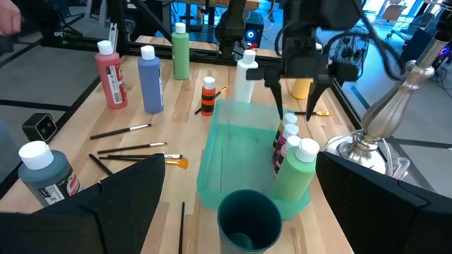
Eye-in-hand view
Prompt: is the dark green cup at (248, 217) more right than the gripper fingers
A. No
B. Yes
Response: B

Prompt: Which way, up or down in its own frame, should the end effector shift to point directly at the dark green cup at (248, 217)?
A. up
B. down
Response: B

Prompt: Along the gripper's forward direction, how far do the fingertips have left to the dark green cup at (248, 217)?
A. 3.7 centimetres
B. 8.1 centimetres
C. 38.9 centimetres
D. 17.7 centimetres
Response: D

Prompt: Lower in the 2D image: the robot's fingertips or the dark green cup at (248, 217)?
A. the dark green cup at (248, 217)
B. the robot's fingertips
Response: A

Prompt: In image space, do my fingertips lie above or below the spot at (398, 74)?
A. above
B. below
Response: B

